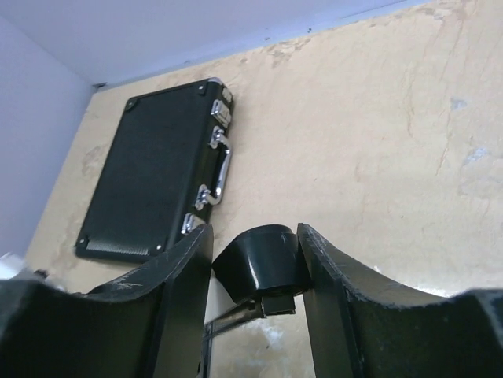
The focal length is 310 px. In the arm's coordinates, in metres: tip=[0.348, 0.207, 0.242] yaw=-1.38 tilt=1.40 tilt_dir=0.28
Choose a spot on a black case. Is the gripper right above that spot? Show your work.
Black case: pixel (161, 181)
Where the gripper would land: (354, 302)
Error right in the image: about -0.228 m
Error up in the image: about 0.170 m
Image right, in the arm's axes = (cos(yaw), sin(yaw)) = (cos(-1.38), sin(-1.38)) = (0.190, -0.982)
Image up, in the arm's axes = (-sin(yaw), cos(yaw)) = (0.982, 0.190)
Move = error right * image right + error up * image up = -0.228 * (0.190, -0.982) + 0.170 * (0.982, 0.190) = (0.124, 0.256) m
Goal = tip + move = (0.348, 0.207) + (0.124, 0.256) = (0.472, 0.463) m
Length of the move = sqrt(0.124^2 + 0.256^2) = 0.284 m
Lined up (within 0.02 m)? 0.284 >= 0.02, so no
